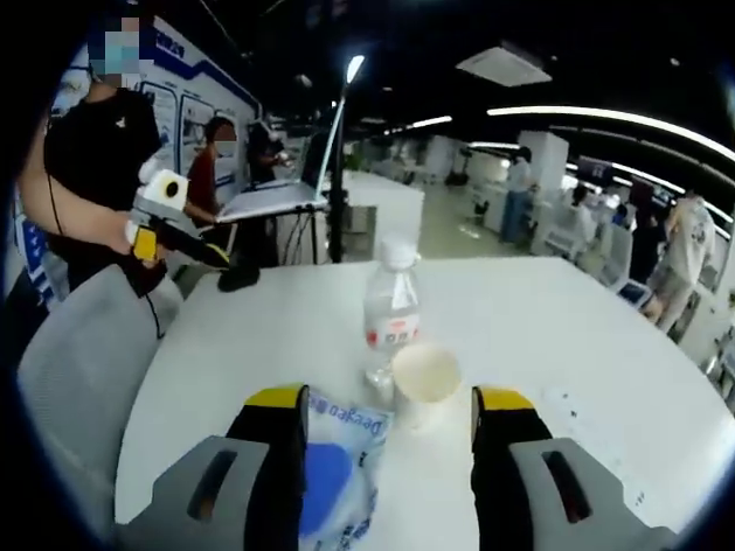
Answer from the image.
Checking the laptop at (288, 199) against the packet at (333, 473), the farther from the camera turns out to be the laptop.
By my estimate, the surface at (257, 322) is thirty-eight centimetres from the camera.
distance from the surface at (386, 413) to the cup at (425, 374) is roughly six centimetres
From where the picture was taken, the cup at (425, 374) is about twenty-one centimetres away.
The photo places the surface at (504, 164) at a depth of four hundred centimetres.
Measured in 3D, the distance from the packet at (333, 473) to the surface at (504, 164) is five hundred twenty-seven centimetres.
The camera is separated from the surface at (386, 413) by twenty-two centimetres.
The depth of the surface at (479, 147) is four hundred twenty-nine centimetres.
